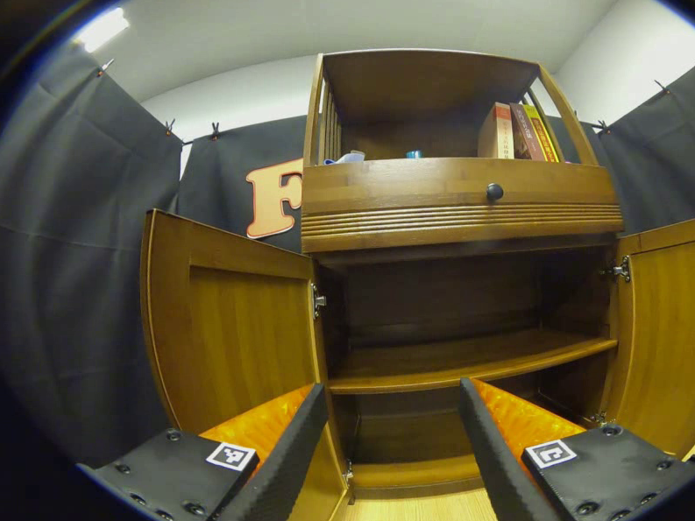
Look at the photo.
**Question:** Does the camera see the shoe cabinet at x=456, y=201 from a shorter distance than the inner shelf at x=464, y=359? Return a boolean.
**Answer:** true

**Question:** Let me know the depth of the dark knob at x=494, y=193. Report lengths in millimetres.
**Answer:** approximately 355 mm

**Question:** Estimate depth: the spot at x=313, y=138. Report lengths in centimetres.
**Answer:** approximately 48.7 cm

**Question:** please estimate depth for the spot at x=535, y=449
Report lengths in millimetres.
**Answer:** approximately 58 mm

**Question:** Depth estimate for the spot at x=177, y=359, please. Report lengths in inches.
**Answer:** approximately 6.0 in

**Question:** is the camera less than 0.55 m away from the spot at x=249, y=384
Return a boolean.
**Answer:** true

